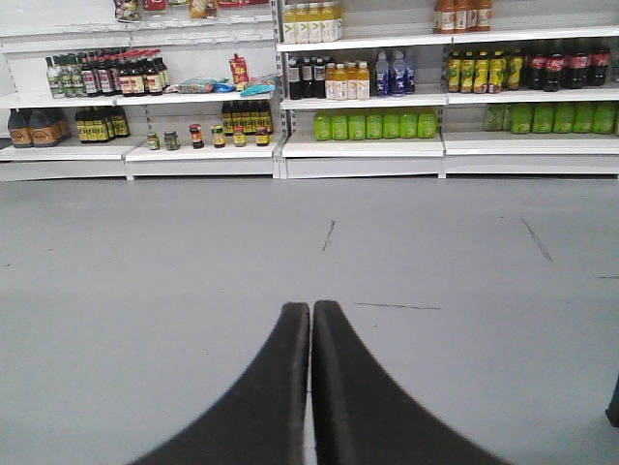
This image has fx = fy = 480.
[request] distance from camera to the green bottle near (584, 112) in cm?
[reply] 256.0 cm or so.
